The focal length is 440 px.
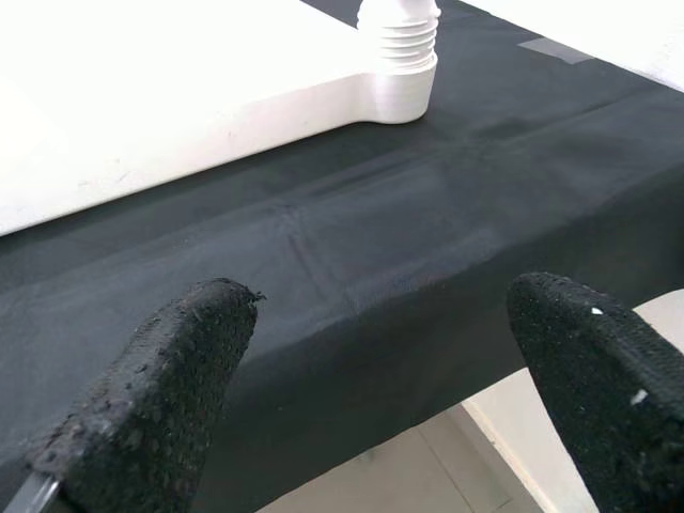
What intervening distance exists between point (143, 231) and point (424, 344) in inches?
6.53

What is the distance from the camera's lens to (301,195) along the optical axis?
0.838 feet

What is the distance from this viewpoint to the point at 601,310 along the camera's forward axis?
0.249 ft

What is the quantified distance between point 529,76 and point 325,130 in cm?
19.4

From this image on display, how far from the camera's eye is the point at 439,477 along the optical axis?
0.790 m

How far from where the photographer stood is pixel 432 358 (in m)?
0.232

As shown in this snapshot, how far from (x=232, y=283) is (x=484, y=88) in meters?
0.324

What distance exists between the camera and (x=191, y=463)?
0.071 meters

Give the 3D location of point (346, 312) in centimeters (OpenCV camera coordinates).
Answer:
(0.0, 2.6, 20.1)

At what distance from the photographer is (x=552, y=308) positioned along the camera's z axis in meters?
0.085

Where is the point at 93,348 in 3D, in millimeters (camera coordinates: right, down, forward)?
(-113, 41, 190)

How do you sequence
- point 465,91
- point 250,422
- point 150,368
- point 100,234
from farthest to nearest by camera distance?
point 465,91
point 100,234
point 250,422
point 150,368

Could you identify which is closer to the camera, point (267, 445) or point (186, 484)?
point (186, 484)

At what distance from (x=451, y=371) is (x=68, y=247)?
223 mm

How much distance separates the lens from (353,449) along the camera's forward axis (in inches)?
9.40

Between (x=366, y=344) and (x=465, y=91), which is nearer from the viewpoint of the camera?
(x=366, y=344)

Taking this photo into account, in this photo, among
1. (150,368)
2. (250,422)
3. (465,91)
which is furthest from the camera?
(465,91)

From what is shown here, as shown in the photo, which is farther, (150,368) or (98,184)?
(98,184)

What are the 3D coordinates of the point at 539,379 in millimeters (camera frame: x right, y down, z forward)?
(40, 26, 90)

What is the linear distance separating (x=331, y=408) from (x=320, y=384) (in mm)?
19

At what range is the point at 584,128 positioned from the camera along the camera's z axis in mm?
304

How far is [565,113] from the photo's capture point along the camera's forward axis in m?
0.319
